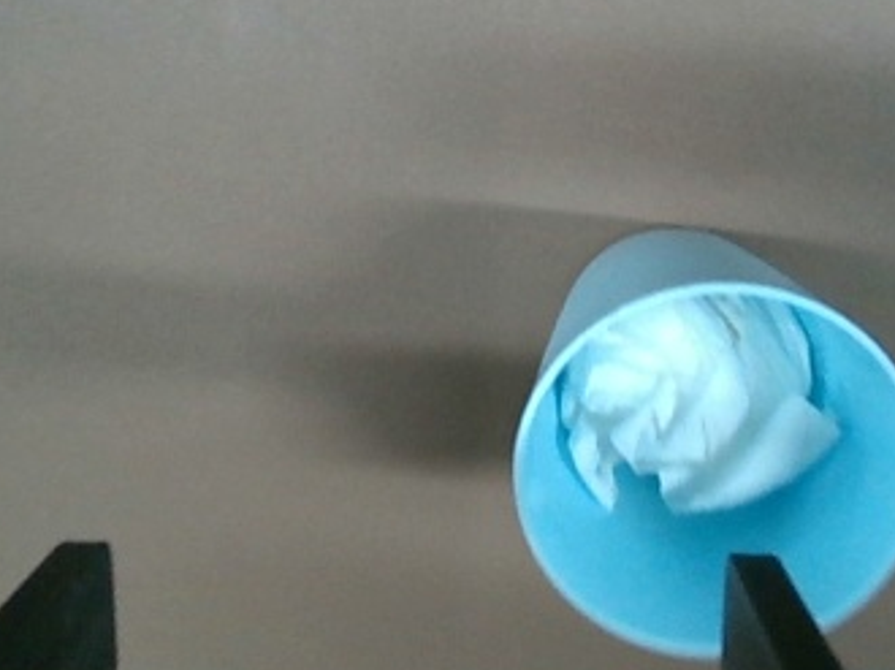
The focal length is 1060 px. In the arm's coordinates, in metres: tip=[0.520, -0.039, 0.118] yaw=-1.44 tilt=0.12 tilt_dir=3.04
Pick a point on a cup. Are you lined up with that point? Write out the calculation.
Cup: pixel (635, 565)
Spot straight below the gripper: (459, 357)
Error right in the picture ~ 0.041 m
Error up in the picture ~ -0.027 m
Picture right, in the arm's axes = (cos(yaw), sin(yaw)) = (cos(-1.44), sin(-1.44)) = (0.130, -0.991)
Picture up, in the arm's axes = (-sin(yaw), cos(yaw)) = (0.991, 0.130)
Move = error right * picture right + error up * picture up = 0.041 * (0.130, -0.991) + (-0.027) * (0.991, 0.130) = (-0.021, -0.044) m
New position = tip + move = (0.520, -0.039) + (-0.021, -0.044) = (0.499, -0.083) m
Distance to move = sqrt((-0.021)**2 + (-0.044)**2) = 0.049 m
Lined up (within 0.02 m)? 0.049 >= 0.02, so no
